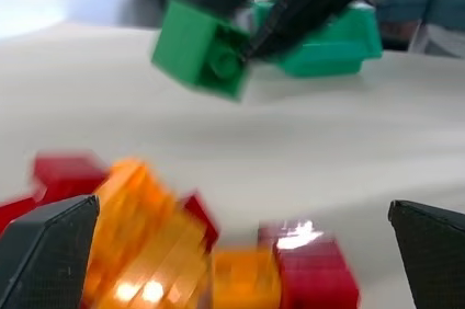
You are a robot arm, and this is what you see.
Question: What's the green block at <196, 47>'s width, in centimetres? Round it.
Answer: 4 centimetres

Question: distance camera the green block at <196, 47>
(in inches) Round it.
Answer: 8 inches

